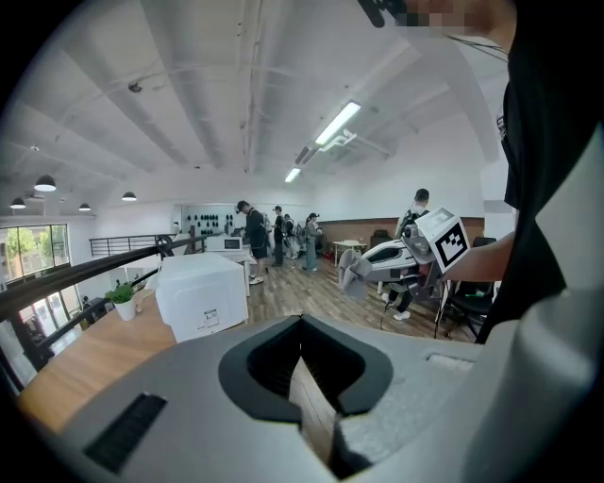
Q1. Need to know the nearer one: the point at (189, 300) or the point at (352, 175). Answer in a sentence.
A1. That's the point at (189, 300).

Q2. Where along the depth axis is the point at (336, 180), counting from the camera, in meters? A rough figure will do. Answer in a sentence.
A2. That's 4.5m.

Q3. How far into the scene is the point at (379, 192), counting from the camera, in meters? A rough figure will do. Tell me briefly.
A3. Approximately 3.0m.

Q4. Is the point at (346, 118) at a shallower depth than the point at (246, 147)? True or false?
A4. True.

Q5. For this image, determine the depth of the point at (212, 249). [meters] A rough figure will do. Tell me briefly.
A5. Estimated at 2.3m.

